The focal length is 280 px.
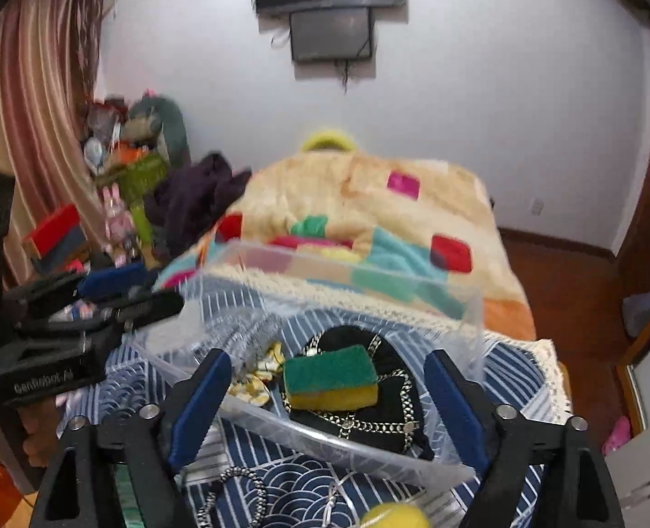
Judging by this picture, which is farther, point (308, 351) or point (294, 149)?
point (294, 149)

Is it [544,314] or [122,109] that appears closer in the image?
[544,314]

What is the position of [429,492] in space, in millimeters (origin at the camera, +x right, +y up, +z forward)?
(78, -167, 147)

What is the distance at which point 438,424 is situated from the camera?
6.93 inches

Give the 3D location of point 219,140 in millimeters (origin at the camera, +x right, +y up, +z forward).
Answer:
(-629, 753, 1504)

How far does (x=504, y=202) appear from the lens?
1383 mm

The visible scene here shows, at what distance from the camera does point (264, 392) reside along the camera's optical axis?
21.0 centimetres

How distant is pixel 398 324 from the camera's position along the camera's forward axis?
0.29 m

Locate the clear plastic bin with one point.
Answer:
(348, 446)

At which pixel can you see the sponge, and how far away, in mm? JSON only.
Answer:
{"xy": [331, 376], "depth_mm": 181}

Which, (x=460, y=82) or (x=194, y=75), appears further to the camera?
(x=194, y=75)

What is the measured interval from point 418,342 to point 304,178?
575 mm

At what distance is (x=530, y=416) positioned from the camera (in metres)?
0.17

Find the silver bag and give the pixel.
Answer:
(247,340)

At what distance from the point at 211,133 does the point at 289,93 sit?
0.54m

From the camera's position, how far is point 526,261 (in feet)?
4.36

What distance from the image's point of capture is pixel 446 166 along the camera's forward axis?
0.74 meters

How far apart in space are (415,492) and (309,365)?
129 millimetres

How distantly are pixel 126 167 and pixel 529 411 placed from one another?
173.4 cm

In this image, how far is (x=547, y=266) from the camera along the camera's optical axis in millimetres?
1287
